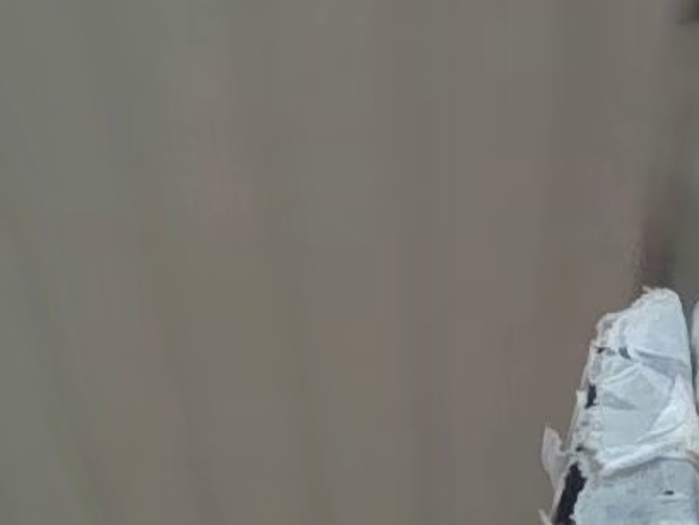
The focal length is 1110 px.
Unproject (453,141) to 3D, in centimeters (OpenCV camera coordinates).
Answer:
(3.2, -3.6, 33.9)

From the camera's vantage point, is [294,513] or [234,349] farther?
[294,513]

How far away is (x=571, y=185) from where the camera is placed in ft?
1.108

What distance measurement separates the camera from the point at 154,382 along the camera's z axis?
429mm

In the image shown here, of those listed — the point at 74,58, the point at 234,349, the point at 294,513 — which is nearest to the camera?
the point at 74,58

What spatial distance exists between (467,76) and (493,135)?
0.065ft

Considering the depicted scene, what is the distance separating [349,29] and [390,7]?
0.014m

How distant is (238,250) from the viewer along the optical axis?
1.258 ft

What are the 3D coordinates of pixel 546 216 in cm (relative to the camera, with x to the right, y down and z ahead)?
(6.1, -1.5, 34.7)

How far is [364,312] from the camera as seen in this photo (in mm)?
386

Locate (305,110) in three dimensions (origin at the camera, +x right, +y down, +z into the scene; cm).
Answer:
(-1.1, -4.4, 34.5)

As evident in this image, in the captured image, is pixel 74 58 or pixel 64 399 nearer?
pixel 74 58

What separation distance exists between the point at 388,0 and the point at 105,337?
0.563 ft

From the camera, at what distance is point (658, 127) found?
320 mm

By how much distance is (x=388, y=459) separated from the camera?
0.428 m

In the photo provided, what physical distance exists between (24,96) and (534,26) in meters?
0.154

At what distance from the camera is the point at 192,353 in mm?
415

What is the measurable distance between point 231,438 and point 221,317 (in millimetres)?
61

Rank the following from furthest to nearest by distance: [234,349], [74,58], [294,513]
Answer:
1. [294,513]
2. [234,349]
3. [74,58]

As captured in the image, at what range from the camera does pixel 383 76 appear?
33.2 centimetres

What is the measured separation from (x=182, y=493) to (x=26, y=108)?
17.0cm

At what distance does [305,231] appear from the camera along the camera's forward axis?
0.372m
